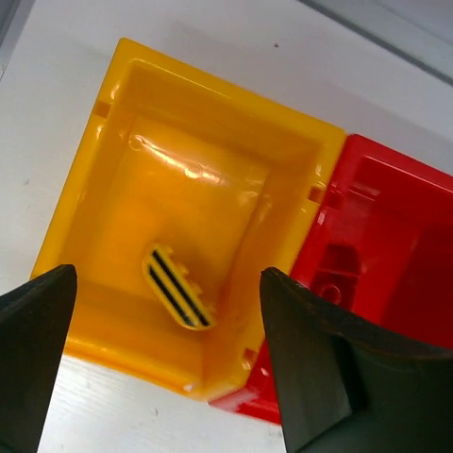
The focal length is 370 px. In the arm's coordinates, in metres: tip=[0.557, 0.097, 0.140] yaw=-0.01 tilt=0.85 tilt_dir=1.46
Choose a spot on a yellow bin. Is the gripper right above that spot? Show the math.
Yellow bin: at (192, 164)
Spot straight below the gripper: (154, 252)
Offset right in the image ≈ 0.025 m
Offset up in the image ≈ 0.059 m
Image right, in the arm's axes = (cos(yaw), sin(yaw)) = (cos(-0.01), sin(-0.01)) = (1.000, -0.010)
Image up, in the arm's axes = (-sin(yaw), cos(yaw)) = (0.010, 1.000)
Move = offset right × image right + offset up × image up = 0.025 × (1.000, -0.010) + 0.059 × (0.010, 1.000) = (0.026, 0.059) m
New position = tip + move = (0.557, 0.097) + (0.026, 0.059) = (0.583, 0.156) m
Distance to move = √(0.026² + 0.059²) = 0.064 m
Lined up (within 0.02 m)? 0.064 ≥ 0.02, so no
